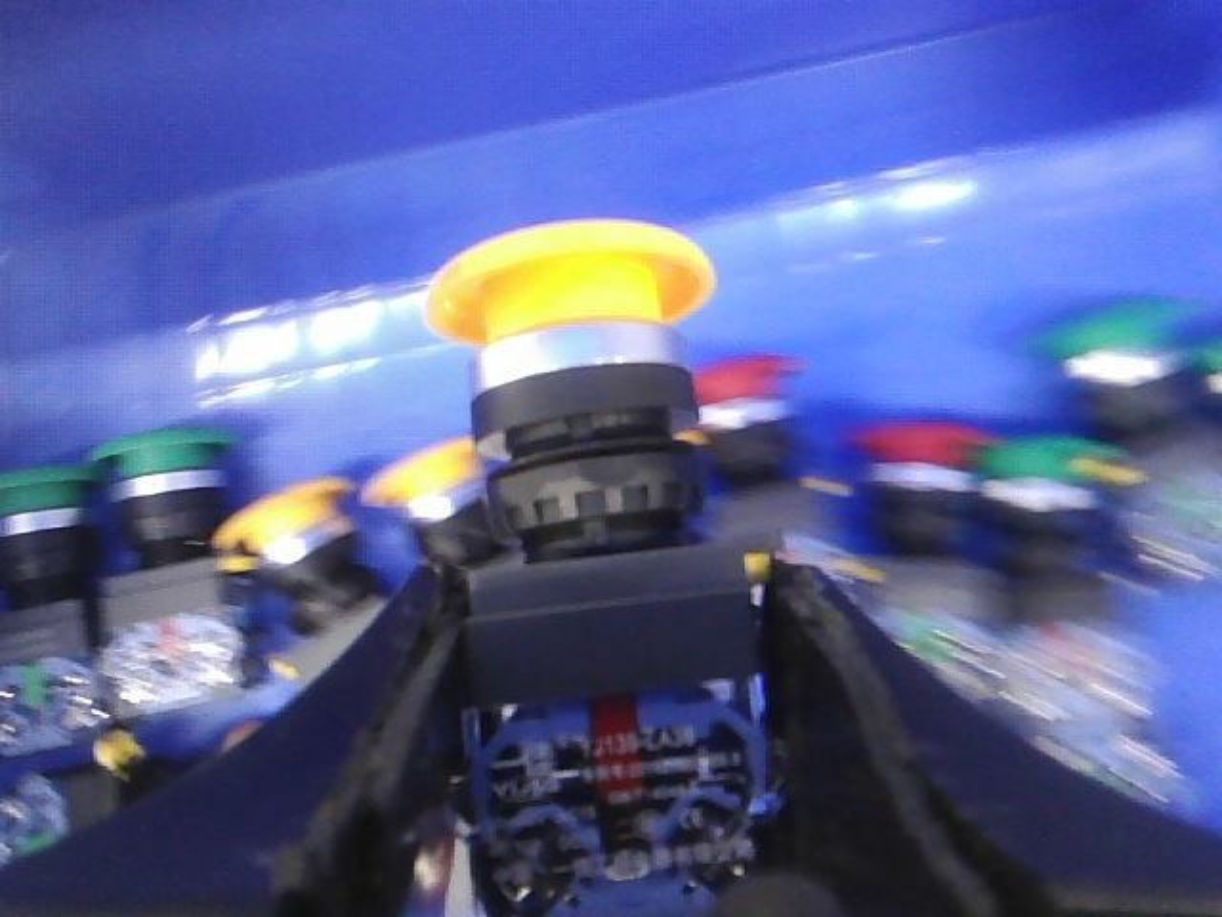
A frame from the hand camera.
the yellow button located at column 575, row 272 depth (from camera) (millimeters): 106
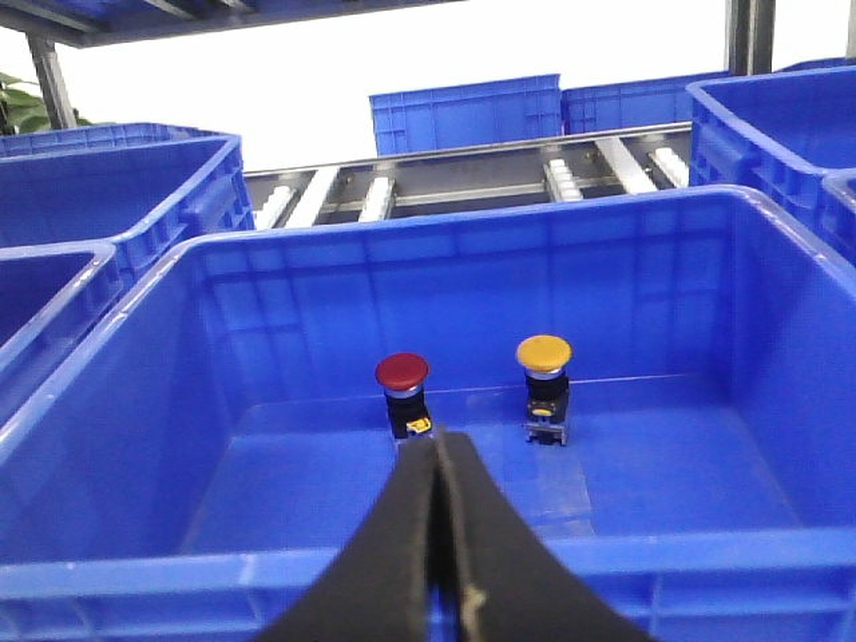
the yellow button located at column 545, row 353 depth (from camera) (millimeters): 464
